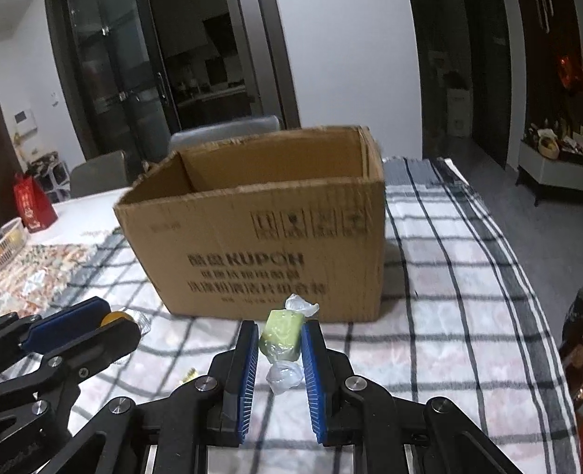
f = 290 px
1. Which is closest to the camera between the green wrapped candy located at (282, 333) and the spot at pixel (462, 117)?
green wrapped candy located at (282, 333)
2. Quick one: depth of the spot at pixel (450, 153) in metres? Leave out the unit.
2.48
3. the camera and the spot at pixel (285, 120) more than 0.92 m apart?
yes
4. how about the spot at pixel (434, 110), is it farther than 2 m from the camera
yes
